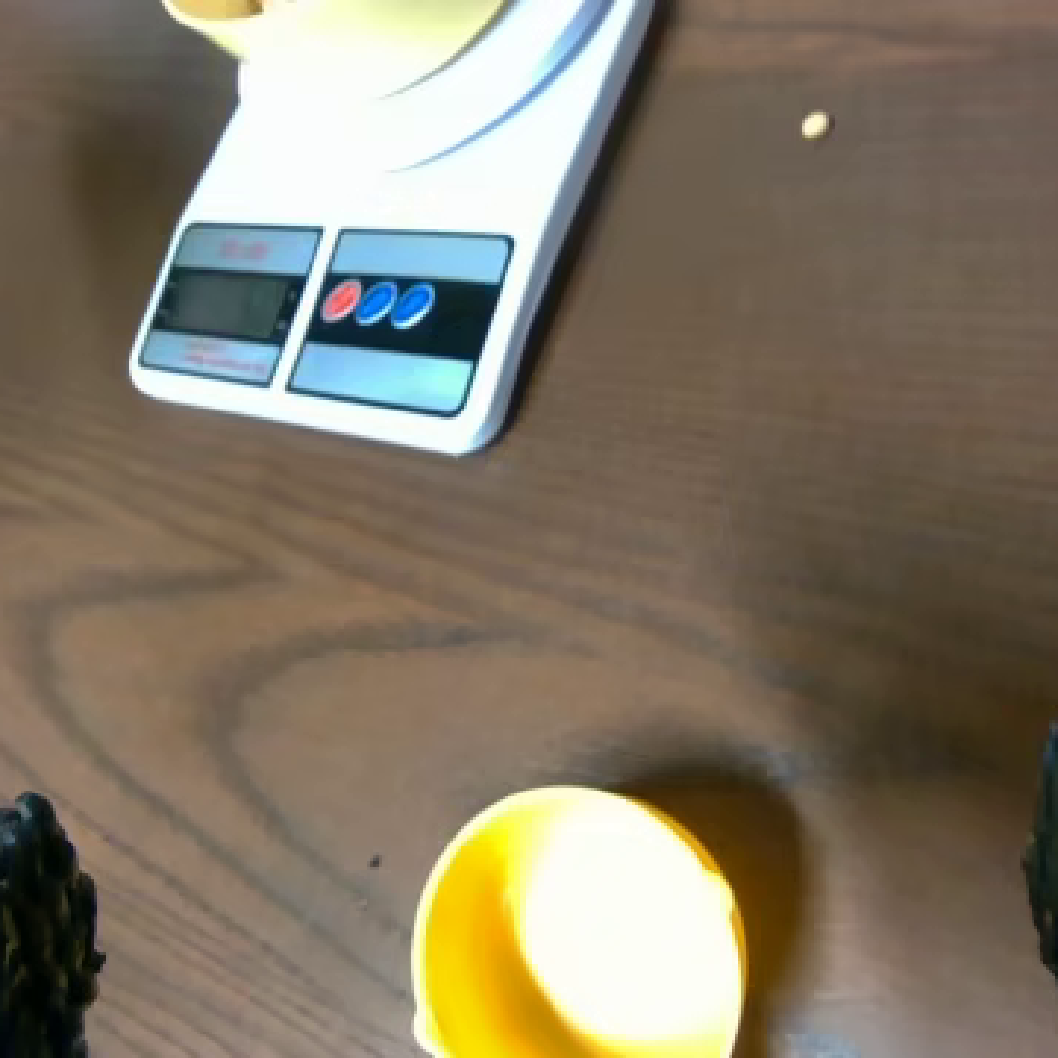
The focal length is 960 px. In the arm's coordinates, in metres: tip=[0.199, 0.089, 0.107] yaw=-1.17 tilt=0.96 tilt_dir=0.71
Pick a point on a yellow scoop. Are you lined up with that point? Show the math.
Yellow scoop: at (580, 953)
Going straight down, the gripper lands at: (727, 933)
Offset right in the image ~ -0.035 m
Offset up in the image ~ -0.001 m
Image right, in the arm's axes = (cos(yaw), sin(yaw)) = (cos(-1.17), sin(-1.17)) = (0.390, -0.921)
Image up, in the arm's axes = (-sin(yaw), cos(yaw)) = (0.921, 0.390)
Move = offset right * image right + offset up * image up = -0.035 * (0.390, -0.921) + (-0.001) * (0.921, 0.390) = (-0.015, 0.032) m
New position = tip + move = (0.199, 0.089) + (-0.015, 0.032) = (0.184, 0.121) m
Length of the move = sqrt((-0.015)**2 + 0.032**2) = 0.035 m
Lined up (within 0.02 m)? 0.035 >= 0.02, so no
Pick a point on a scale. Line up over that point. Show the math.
Scale: at (351, 289)
Going straight down, the gripper lands at: (727, 933)
Offset right in the image ~ -0.099 m
Offset up in the image ~ 0.184 m
Image right, in the arm's axes = (cos(yaw), sin(yaw)) = (cos(-1.17), sin(-1.17)) = (0.390, -0.921)
Image up, in the arm's axes = (-sin(yaw), cos(yaw)) = (0.921, 0.390)
Move = offset right * image right + offset up * image up = -0.099 * (0.390, -0.921) + 0.184 * (0.921, 0.390) = (0.131, 0.163) m
New position = tip + move = (0.199, 0.089) + (0.131, 0.163) = (0.330, 0.252) m
Length of the move = sqrt(0.131**2 + 0.163**2) = 0.209 m
Lined up before the move (within 0.02 m)? 0.209 >= 0.02, so no
